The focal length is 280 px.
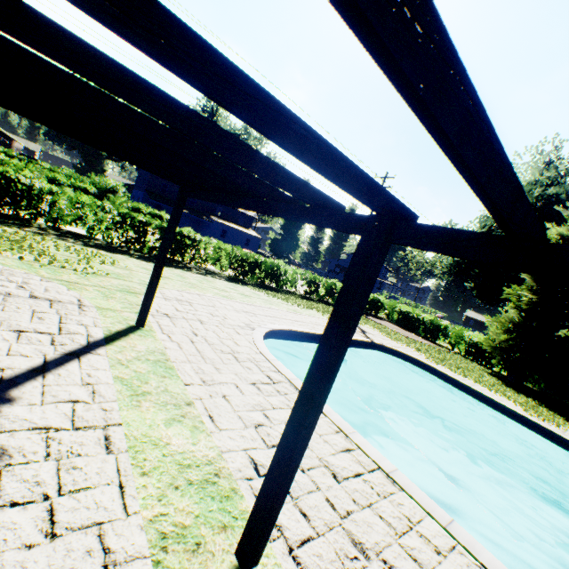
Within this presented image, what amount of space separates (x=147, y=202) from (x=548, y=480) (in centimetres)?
5139

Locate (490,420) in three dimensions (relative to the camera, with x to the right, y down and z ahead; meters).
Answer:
(8.22, 5.42, 11.37)

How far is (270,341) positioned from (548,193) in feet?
114

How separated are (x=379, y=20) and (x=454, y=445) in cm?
1535

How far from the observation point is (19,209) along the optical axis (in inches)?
423

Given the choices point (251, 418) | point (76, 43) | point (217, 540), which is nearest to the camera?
point (76, 43)

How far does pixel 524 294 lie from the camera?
1761 cm

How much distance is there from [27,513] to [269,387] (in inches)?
148

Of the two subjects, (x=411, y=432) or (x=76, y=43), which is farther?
(x=411, y=432)

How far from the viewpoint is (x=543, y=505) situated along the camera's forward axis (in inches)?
387

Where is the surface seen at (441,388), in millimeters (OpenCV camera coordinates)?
(7101, 4728, 12875)

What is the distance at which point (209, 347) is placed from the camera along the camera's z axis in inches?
248

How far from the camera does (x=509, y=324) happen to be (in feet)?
61.3

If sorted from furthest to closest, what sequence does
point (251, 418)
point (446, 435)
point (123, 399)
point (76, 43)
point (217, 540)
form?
1. point (446, 435)
2. point (251, 418)
3. point (123, 399)
4. point (217, 540)
5. point (76, 43)

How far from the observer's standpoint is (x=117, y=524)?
2314mm

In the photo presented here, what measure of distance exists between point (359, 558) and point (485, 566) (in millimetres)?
1685

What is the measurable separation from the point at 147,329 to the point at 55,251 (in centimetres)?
572

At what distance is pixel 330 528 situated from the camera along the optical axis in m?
3.00

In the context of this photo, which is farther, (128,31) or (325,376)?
(325,376)

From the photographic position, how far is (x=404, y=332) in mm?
22031

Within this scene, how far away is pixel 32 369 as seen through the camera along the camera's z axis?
3.66 m

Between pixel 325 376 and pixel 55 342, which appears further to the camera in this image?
pixel 55 342

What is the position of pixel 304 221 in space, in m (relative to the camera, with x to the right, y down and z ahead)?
(0.19, -0.60, 2.74)
